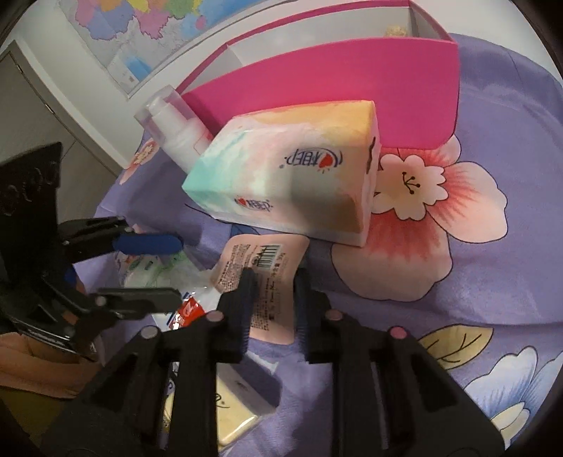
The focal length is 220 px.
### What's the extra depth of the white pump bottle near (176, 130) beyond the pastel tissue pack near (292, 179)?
5.6 centimeters

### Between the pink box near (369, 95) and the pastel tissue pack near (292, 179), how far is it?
8.5 centimeters

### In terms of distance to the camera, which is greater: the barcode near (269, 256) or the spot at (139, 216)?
The spot at (139, 216)

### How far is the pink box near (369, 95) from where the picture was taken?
11.7 centimeters

